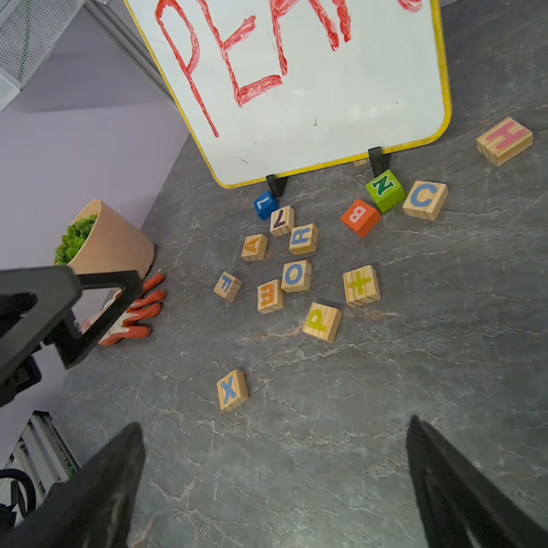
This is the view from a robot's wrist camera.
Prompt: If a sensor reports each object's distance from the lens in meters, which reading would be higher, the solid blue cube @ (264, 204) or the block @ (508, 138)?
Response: The solid blue cube.

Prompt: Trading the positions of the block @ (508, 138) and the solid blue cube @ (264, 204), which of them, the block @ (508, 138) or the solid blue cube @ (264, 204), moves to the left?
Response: The block.

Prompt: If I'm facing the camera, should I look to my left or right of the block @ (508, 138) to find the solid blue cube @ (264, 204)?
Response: Right.

